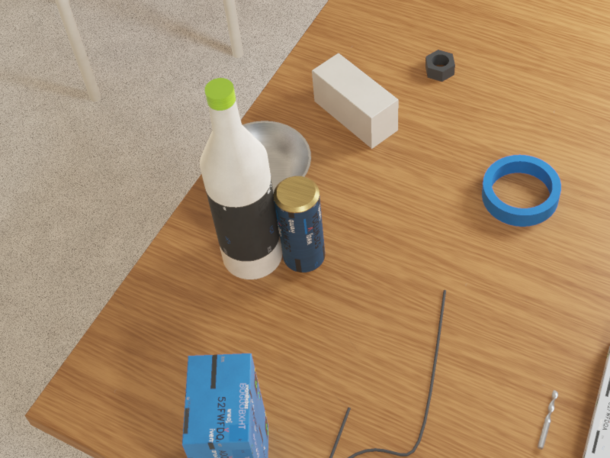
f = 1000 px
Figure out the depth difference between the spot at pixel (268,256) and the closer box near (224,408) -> The range offset of the spot at pixel (268,256) beyond the box near (224,408) is 0.26 meters.
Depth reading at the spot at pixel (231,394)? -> The distance from the camera to the spot at pixel (231,394) is 0.96 meters.
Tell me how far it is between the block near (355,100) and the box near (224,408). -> The block near (355,100) and the box near (224,408) sit about 0.52 meters from each other.
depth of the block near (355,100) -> Along the camera's viewing axis, the block near (355,100) is 1.32 meters out.
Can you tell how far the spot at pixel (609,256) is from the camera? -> The depth of the spot at pixel (609,256) is 1.22 meters.
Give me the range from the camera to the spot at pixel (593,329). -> The distance from the camera to the spot at pixel (593,329) comes out to 1.16 meters.
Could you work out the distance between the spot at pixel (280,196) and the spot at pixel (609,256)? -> The actual distance between the spot at pixel (280,196) and the spot at pixel (609,256) is close to 0.41 meters.
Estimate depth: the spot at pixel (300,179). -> From the lens, the spot at pixel (300,179) is about 1.15 meters away.
